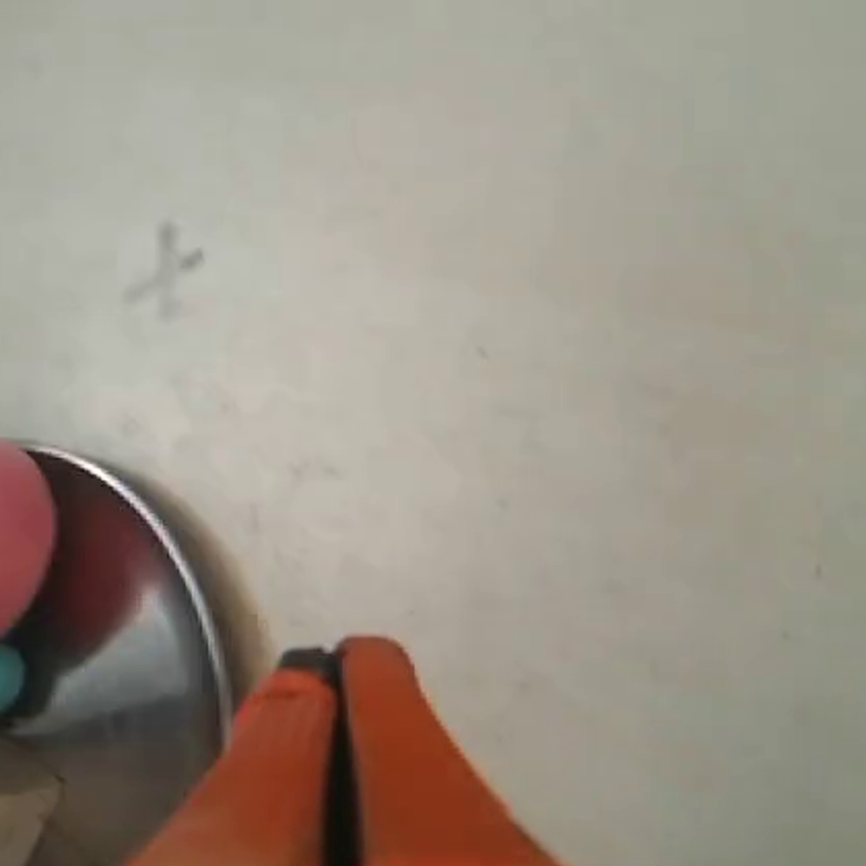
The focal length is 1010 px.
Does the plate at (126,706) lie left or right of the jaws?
left
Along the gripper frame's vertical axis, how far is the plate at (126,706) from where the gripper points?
down 15.4 centimeters
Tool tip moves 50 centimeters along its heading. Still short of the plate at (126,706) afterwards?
no
